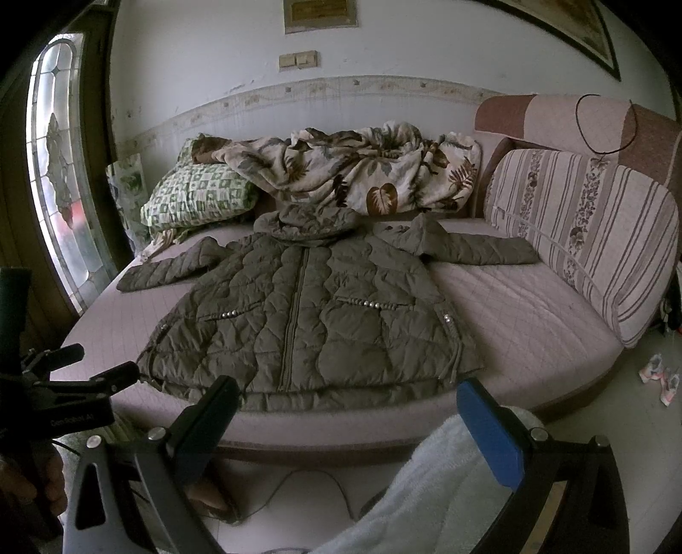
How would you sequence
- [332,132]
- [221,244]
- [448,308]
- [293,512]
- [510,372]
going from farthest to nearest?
1. [332,132]
2. [221,244]
3. [293,512]
4. [448,308]
5. [510,372]

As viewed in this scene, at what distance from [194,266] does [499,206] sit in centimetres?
97.0

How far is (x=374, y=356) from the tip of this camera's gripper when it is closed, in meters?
0.217

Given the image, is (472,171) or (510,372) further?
(472,171)

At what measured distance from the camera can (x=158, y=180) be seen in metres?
1.013

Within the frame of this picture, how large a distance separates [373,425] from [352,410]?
0.037m

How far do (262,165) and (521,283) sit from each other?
0.873m

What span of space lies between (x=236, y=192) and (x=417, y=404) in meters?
0.812

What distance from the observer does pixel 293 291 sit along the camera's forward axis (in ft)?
1.619

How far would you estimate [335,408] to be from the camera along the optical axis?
0.317 meters

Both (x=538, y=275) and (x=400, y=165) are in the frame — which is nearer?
(x=538, y=275)

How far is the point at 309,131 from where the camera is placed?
2.864 ft

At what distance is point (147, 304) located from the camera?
0.533 metres

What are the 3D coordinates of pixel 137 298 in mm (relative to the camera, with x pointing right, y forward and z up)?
(-579, 562, 1)

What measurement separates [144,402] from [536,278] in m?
0.870

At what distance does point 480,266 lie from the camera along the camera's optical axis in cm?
58.5

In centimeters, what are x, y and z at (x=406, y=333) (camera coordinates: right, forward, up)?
(8.9, 37.3, -4.9)

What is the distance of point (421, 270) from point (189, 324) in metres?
0.460

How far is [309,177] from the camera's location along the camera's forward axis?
84.5 centimetres

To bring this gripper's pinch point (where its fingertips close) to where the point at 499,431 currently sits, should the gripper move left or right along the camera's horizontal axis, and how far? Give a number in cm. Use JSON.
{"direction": "right", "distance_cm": 5.2}

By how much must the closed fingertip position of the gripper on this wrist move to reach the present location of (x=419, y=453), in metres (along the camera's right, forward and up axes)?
(0.087, 0.137, -0.147)

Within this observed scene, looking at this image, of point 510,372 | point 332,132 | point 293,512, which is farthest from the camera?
point 332,132

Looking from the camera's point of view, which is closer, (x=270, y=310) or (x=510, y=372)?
(x=510, y=372)

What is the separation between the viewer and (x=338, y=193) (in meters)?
0.850

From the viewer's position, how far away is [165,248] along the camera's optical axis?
2.674 ft

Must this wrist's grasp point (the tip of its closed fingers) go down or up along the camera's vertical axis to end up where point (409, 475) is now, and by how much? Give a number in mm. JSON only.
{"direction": "down", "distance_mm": 172}

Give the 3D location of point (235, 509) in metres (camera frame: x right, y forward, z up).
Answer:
(-0.281, 0.467, -0.538)
